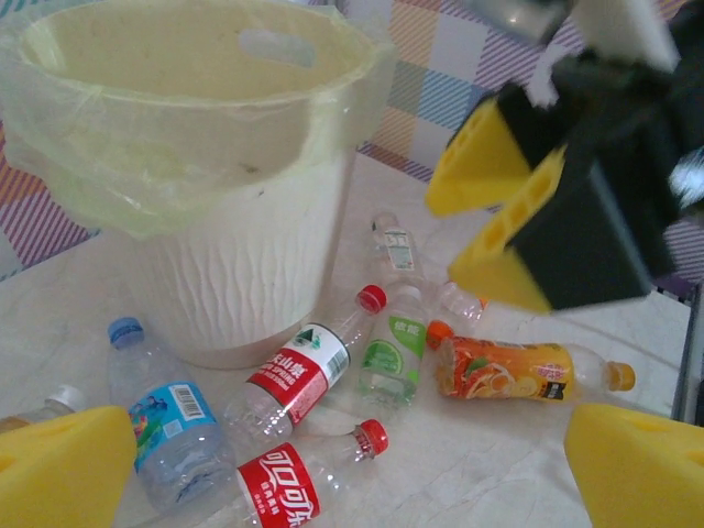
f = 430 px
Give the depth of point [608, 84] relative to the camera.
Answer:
Approx. 6.0 inches
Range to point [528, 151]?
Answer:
Approx. 8.9 inches
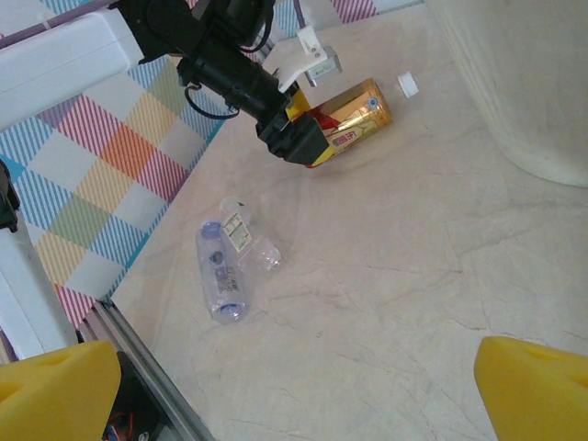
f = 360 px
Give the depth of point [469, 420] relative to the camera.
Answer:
Approx. 10.9 inches
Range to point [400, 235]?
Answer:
Approx. 15.6 inches
